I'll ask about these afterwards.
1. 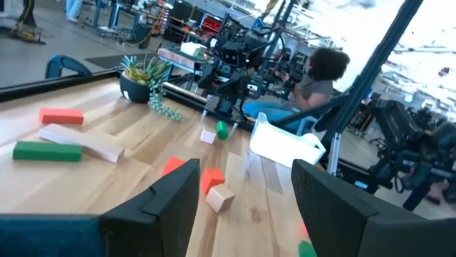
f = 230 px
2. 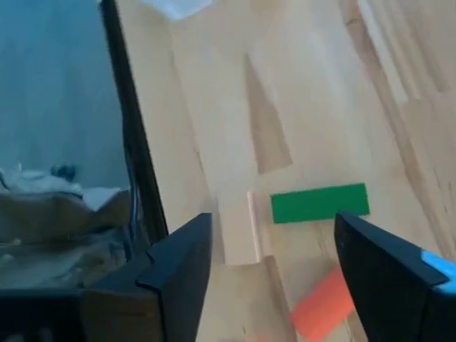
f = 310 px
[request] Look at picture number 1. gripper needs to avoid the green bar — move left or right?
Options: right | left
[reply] right
